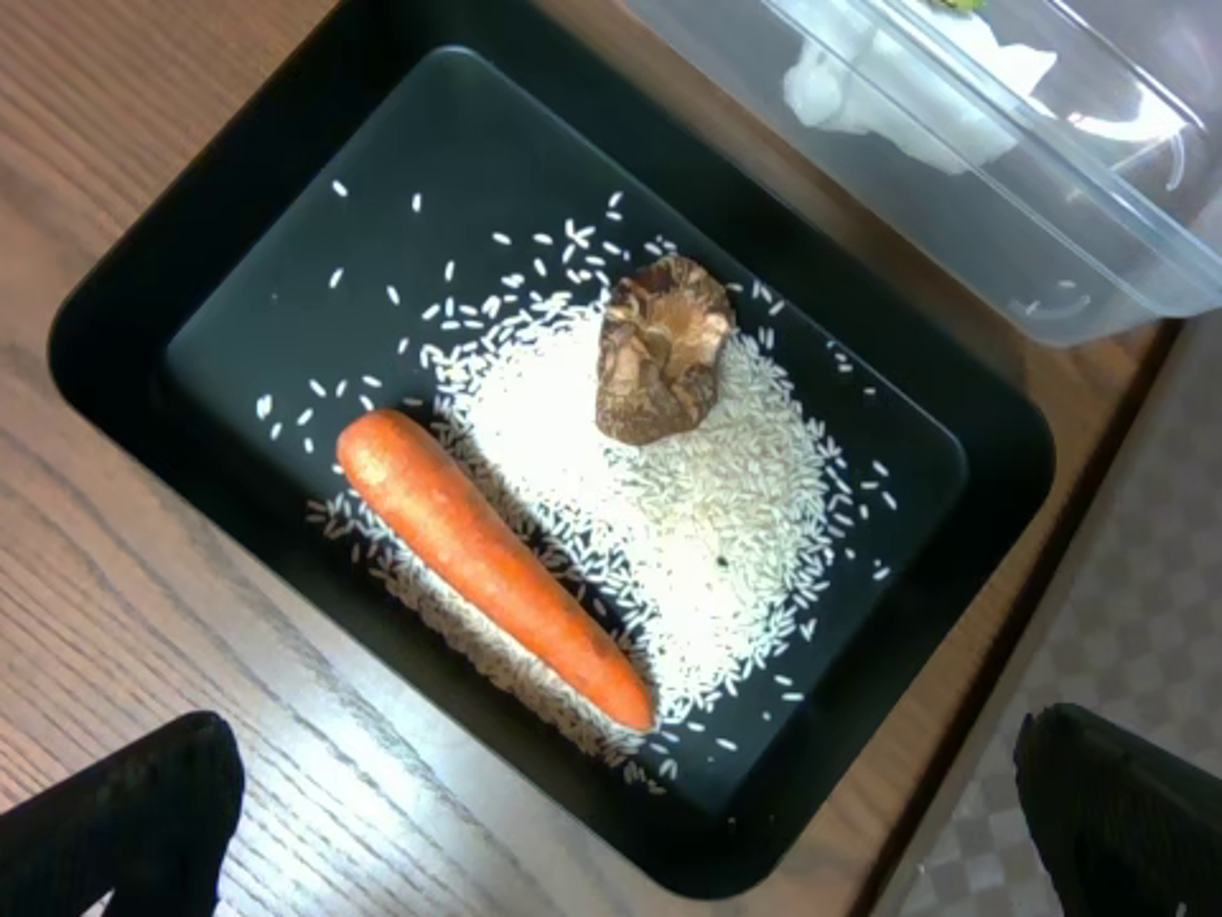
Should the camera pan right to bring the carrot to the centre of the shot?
no

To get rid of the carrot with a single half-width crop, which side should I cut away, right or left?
left

